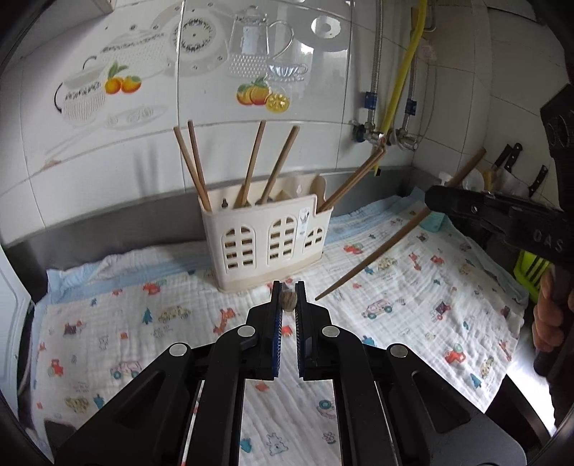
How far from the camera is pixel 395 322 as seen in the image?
0.287 m

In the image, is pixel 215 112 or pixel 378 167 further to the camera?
pixel 378 167

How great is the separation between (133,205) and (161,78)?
0.214 metres

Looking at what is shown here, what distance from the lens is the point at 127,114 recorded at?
0.239 meters

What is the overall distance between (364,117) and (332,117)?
9.6 centimetres

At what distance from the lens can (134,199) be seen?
0.318 metres

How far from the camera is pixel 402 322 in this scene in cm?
28.6

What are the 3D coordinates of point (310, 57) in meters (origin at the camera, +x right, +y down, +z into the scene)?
(0.039, -0.328, 0.319)

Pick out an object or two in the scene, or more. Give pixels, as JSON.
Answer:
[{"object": "wooden chopstick", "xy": [288, 299]}]

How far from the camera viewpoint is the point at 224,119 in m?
0.327

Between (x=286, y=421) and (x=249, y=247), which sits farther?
(x=249, y=247)

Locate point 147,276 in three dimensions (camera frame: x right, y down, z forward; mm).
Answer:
(-245, 77, 320)

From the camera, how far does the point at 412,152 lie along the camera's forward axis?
1.949 feet

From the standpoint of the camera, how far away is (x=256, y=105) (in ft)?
1.104

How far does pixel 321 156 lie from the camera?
0.458 metres

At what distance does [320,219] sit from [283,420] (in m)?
0.279

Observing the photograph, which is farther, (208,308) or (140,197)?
(140,197)

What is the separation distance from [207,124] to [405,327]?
1.476 ft
